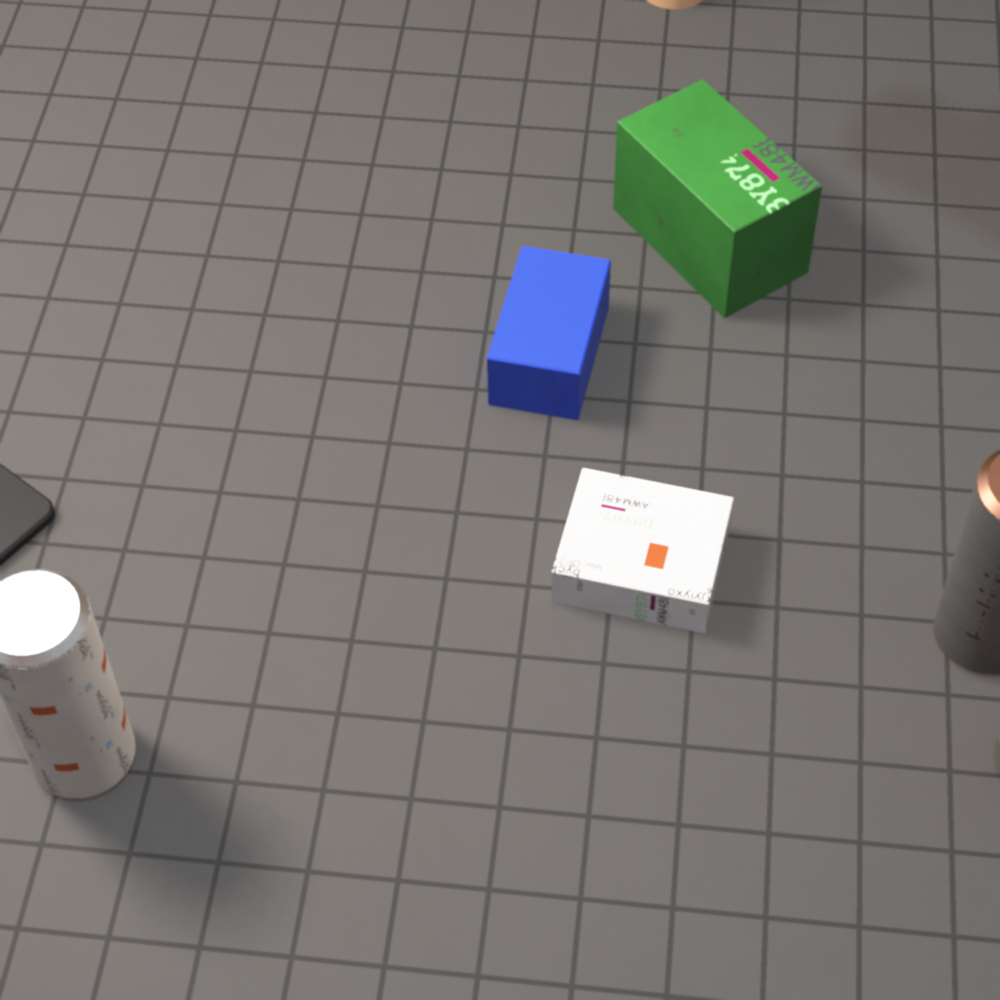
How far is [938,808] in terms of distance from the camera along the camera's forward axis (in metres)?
0.962

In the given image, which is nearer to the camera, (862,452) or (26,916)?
(26,916)

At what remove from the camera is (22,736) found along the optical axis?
928 millimetres

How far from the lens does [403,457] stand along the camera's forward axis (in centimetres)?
109.8

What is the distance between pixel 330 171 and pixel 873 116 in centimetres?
35.4

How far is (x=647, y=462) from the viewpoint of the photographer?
109.3cm

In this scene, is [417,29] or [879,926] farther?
[417,29]

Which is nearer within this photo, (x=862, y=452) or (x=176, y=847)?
(x=176, y=847)

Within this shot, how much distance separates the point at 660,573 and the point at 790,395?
16.9cm

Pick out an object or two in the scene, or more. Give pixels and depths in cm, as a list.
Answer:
- box (715, 197): 111.2 cm
- can (61, 686): 88.6 cm

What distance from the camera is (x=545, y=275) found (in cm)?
112.1

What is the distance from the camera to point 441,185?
1227mm

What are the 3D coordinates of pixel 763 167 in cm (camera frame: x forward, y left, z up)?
(112.6, -15.3, 19.3)

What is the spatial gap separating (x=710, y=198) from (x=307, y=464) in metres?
0.277

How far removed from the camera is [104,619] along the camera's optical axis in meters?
1.036

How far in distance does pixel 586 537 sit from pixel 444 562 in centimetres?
8.2

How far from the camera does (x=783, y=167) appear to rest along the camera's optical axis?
1126 millimetres

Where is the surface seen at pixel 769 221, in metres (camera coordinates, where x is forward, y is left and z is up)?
(1.111, -0.155, 0.160)
